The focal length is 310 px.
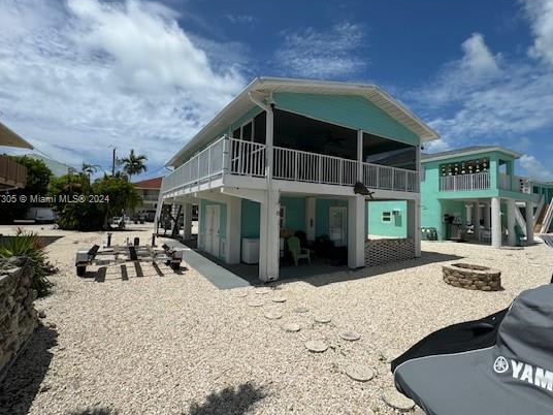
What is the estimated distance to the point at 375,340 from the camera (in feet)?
17.1

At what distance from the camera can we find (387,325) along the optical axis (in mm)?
5826

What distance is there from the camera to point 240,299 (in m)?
7.57

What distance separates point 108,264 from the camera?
11455mm

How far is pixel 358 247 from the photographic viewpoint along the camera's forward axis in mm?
11199

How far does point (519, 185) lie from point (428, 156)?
244 inches

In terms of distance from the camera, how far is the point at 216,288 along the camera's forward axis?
28.3 ft

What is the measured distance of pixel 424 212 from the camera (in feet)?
71.5

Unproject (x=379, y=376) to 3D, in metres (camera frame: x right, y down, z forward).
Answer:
(1.38, 2.26, 4.09)

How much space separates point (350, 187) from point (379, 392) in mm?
8177

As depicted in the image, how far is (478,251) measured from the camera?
15.9 meters

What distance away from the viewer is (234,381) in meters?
4.07

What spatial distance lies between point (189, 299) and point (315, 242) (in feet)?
24.0

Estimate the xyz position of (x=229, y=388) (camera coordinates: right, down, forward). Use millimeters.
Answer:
(-571, 2243, 3923)

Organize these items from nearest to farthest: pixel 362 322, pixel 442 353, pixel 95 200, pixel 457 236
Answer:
pixel 442 353
pixel 362 322
pixel 457 236
pixel 95 200

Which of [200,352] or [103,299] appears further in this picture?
[103,299]

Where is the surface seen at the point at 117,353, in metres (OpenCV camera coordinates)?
(-2.41, 2.22, 4.92)

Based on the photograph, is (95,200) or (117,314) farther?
(95,200)

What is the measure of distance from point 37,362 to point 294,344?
3.69 meters

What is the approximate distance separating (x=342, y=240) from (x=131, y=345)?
10.9 meters

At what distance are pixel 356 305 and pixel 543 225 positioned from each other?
33.3 meters

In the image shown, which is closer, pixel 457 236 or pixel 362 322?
pixel 362 322

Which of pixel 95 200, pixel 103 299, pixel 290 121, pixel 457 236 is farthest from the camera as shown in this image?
pixel 95 200
